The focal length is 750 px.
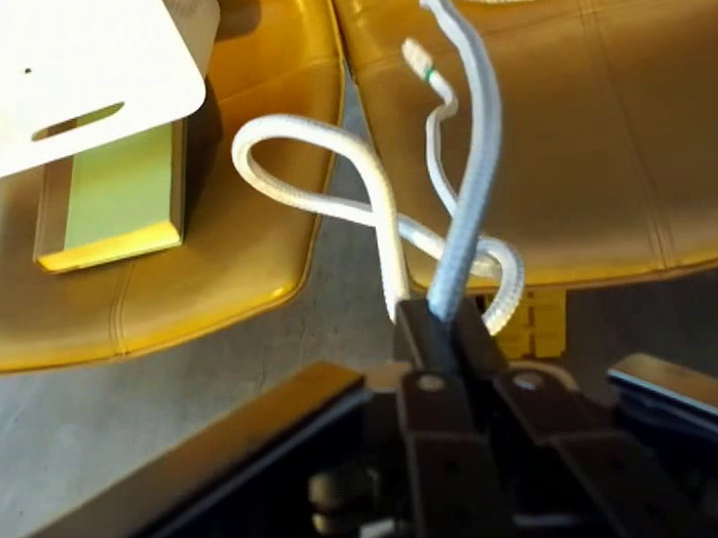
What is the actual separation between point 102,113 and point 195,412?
0.307 m

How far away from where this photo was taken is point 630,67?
2.030ft

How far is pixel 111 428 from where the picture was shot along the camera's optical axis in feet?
2.502

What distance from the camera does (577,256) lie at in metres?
0.538

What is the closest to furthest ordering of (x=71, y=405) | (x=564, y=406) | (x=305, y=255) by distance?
(x=564, y=406)
(x=305, y=255)
(x=71, y=405)

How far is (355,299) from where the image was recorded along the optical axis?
83.3 centimetres

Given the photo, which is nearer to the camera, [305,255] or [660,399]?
[660,399]

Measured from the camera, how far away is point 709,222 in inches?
20.60

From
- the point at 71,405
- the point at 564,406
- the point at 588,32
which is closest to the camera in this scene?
the point at 564,406

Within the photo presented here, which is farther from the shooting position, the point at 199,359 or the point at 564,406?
the point at 199,359

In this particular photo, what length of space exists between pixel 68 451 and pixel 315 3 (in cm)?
50.3

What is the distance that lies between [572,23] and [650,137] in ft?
0.482

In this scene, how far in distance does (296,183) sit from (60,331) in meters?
0.239

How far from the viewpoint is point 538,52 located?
0.659 metres

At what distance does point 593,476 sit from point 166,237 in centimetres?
57.6

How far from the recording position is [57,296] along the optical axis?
0.657 m

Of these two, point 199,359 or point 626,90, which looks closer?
point 626,90

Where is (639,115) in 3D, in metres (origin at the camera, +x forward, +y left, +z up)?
(0.590, -0.213, 0.117)

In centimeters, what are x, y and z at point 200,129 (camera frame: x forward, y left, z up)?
(73.8, 15.7, 13.8)

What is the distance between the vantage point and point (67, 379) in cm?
82.9

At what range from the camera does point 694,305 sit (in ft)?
2.514

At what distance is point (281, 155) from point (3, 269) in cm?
29.5

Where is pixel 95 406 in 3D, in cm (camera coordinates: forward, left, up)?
(79.0, 28.3, -14.7)
